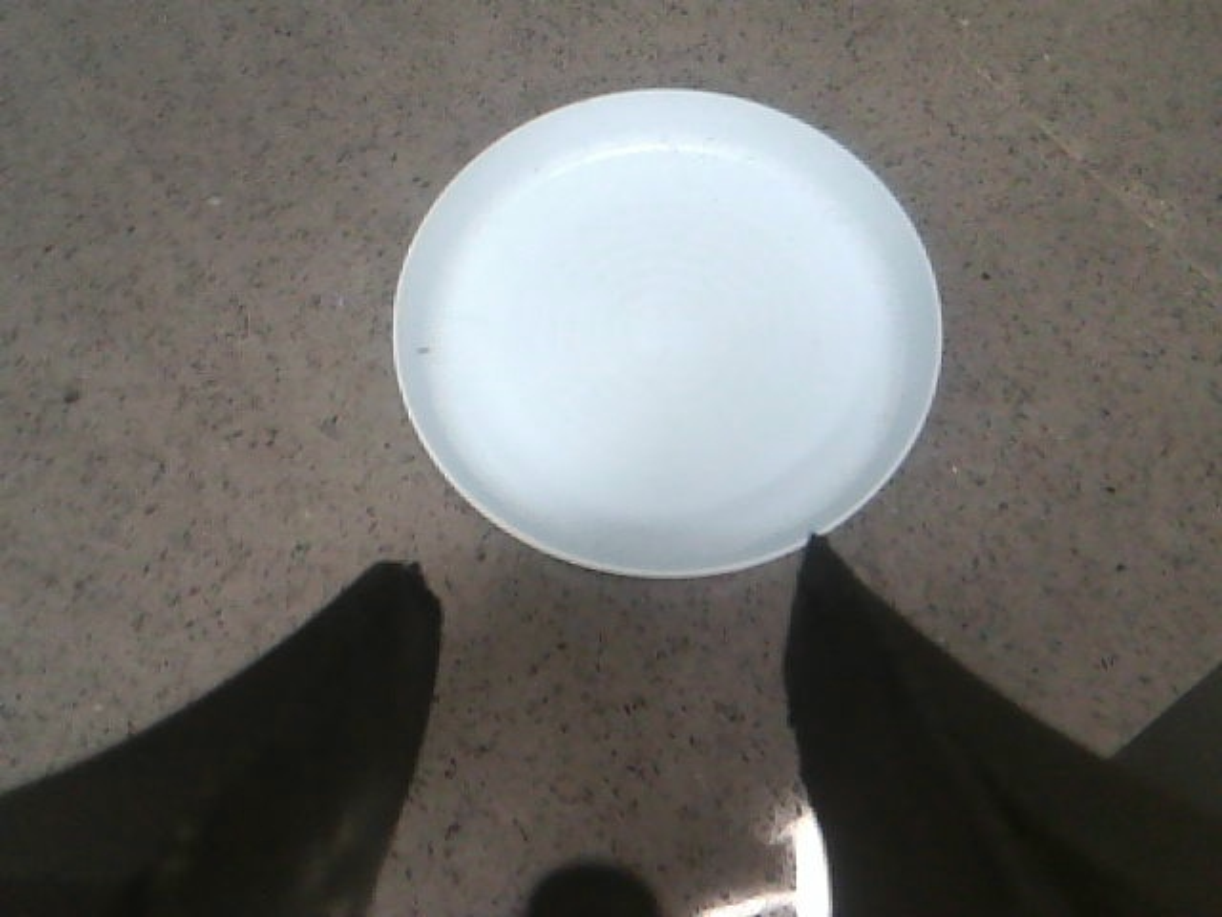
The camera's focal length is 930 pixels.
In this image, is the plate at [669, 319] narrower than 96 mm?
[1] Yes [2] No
2
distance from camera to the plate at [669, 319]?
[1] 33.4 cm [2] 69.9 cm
1
